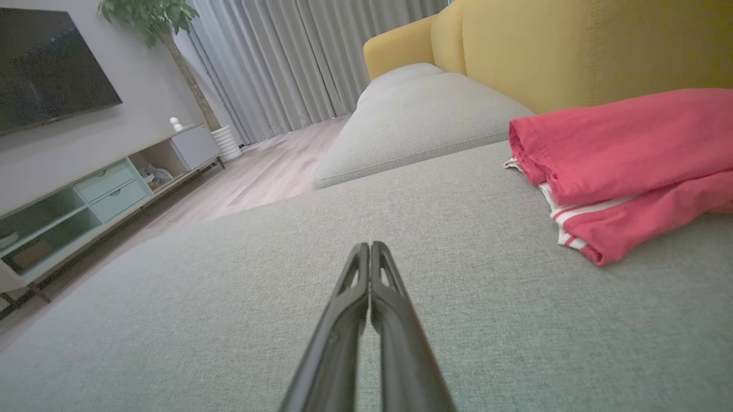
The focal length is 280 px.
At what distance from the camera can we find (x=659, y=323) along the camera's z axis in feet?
0.490

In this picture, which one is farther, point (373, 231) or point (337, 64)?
point (337, 64)

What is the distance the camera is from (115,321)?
1.050ft

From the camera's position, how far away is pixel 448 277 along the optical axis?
0.217 m

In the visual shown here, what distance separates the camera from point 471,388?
15.5 cm

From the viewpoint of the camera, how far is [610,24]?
42.3 cm

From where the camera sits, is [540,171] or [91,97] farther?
[91,97]

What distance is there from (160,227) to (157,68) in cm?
190.2

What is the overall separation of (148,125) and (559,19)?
316.6cm

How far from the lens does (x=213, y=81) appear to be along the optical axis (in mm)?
3489

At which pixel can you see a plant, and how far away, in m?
(154, 18), 2.461 m

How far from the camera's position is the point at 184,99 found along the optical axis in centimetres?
300.7

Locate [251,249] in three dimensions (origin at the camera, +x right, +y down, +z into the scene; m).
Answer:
(-0.143, 0.026, 0.350)

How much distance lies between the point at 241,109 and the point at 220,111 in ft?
0.826

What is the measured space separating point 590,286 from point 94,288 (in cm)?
64.0

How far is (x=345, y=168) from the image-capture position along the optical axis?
65.5cm

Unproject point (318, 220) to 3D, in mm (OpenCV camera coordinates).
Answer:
(-62, -11, 356)

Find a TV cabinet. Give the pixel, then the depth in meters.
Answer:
[86, 199], 1.689 meters

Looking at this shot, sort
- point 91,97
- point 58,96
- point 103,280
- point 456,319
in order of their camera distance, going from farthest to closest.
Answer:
point 91,97 > point 58,96 > point 103,280 > point 456,319
